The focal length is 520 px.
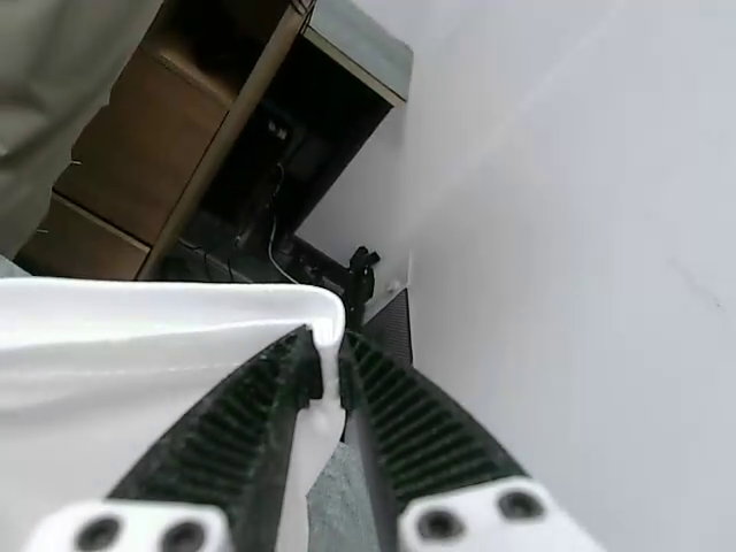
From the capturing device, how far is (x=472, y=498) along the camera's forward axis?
0.251 ft

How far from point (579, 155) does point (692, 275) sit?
25.0 centimetres

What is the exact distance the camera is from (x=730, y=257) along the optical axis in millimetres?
433

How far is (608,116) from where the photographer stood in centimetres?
63.7

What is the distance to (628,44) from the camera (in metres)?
0.65

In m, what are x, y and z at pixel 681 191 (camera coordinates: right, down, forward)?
(0.307, -0.075, 0.504)

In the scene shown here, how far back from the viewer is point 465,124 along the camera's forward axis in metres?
0.95

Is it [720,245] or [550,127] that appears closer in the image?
[720,245]

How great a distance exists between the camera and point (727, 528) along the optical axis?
0.36 meters

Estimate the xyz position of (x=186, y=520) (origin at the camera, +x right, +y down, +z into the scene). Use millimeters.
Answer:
(-24, 35, 73)

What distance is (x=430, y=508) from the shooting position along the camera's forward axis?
0.246 feet

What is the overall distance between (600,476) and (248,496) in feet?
1.56

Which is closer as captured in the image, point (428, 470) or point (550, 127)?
point (428, 470)

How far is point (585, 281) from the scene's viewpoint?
0.57 metres

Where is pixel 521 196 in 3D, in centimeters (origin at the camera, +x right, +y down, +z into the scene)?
(22.7, -10.4, 74.0)

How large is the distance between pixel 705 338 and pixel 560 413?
16.2 cm

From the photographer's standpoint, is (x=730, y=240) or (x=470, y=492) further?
(x=730, y=240)

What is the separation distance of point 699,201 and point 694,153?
57 millimetres

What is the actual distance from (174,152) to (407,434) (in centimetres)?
82.8

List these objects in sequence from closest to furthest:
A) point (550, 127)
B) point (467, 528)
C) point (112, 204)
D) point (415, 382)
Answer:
point (467, 528) < point (415, 382) < point (550, 127) < point (112, 204)

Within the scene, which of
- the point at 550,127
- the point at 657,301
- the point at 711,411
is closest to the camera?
the point at 711,411

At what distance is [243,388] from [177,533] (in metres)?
0.04

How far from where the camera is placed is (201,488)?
81 mm
